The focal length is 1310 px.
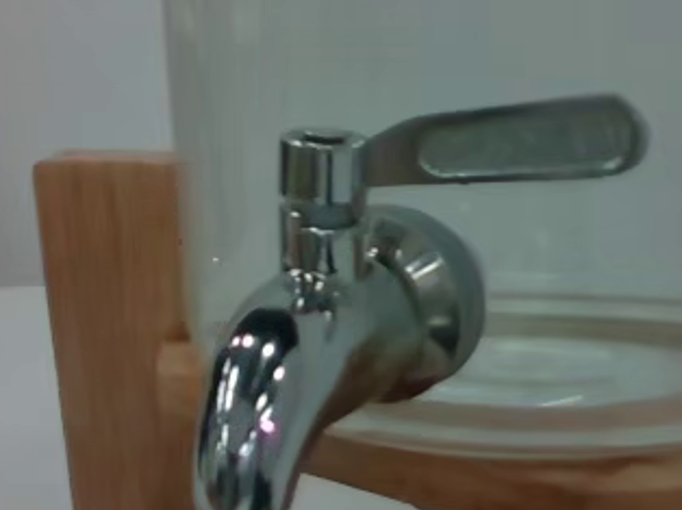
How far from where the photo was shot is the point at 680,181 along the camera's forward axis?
217 millimetres

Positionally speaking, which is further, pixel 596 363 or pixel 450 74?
pixel 596 363

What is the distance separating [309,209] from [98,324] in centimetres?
11.8

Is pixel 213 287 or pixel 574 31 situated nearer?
pixel 574 31

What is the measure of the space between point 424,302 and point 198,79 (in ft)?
0.225

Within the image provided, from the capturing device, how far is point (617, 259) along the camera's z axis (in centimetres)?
22.2

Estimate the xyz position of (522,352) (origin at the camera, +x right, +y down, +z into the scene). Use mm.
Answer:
(33, 17, 234)

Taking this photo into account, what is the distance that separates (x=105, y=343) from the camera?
1.006 feet

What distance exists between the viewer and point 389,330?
0.695 feet

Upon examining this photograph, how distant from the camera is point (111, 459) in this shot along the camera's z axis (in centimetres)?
31.4

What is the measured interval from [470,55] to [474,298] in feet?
0.140

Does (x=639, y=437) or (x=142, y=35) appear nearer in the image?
(x=639, y=437)

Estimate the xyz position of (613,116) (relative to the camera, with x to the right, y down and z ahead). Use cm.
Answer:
(3.6, -1.9, 17.6)

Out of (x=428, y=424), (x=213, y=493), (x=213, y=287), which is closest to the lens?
(x=213, y=493)

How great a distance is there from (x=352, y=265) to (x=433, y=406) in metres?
0.045

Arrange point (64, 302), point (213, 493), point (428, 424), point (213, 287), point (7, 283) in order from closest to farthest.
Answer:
point (213, 493), point (428, 424), point (213, 287), point (64, 302), point (7, 283)

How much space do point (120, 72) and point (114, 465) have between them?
14.44 inches

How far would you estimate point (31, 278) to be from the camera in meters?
0.769

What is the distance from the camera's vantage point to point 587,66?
0.678 feet

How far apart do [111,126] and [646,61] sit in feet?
1.602

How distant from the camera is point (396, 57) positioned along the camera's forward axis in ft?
0.696

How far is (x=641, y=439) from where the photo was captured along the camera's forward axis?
0.235 meters

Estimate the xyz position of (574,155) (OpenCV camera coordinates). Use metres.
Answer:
(0.032, -0.014, 0.178)
